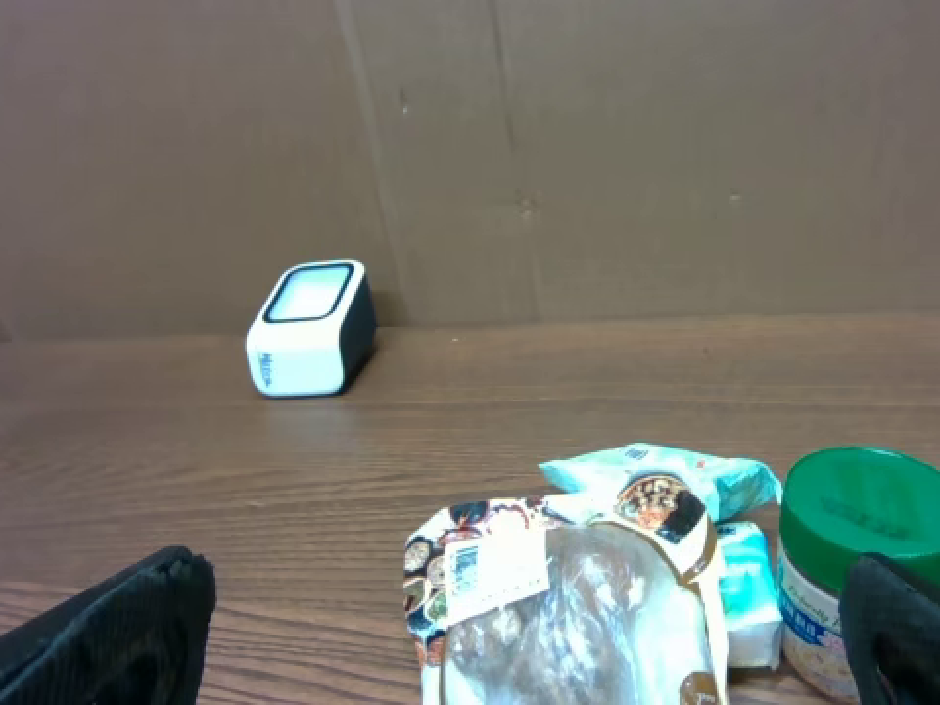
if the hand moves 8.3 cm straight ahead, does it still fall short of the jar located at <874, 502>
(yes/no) yes
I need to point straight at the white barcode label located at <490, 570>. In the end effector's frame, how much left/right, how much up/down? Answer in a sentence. The sideways and vertical offset from the gripper's axis to the white barcode label located at <490, 570> is 2.2 cm left and 13.2 cm down.
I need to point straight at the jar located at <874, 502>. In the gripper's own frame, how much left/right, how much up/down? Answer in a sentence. Aligning the claw with the jar located at <874, 502> in gripper coordinates takes 12.8 cm right and 8.3 cm down.
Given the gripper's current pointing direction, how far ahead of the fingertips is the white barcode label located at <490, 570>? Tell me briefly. 14.0 cm along the approach axis.
